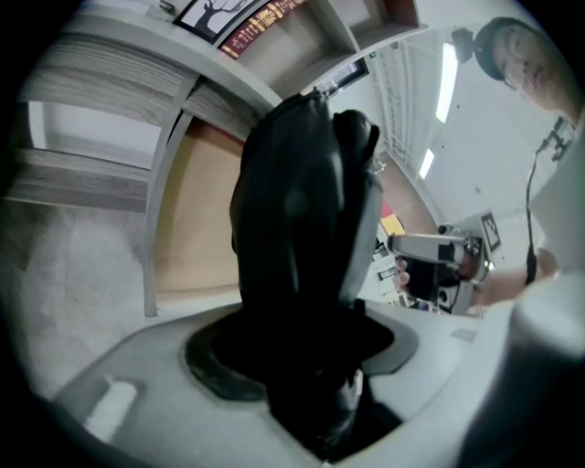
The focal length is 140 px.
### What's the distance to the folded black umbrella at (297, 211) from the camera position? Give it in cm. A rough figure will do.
about 7 centimetres

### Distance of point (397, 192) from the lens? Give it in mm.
about 4026 millimetres

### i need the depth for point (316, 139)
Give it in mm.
about 66 millimetres

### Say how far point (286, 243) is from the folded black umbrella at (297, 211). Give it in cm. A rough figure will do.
about 2 centimetres

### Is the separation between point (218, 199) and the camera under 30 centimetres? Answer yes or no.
yes

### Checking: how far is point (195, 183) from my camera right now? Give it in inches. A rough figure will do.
about 6 inches

